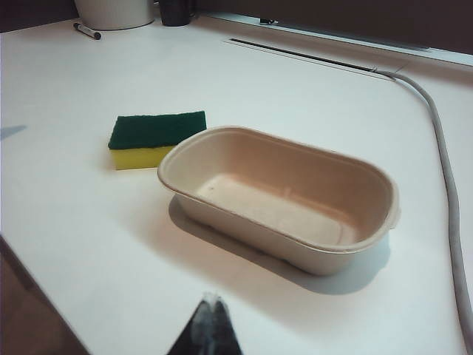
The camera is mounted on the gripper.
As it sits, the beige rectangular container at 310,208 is 50 millimetres tall.
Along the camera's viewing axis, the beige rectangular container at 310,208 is 299 millimetres out.
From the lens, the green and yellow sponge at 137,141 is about 354 millimetres away.
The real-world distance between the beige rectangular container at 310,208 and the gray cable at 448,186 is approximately 137 millimetres.
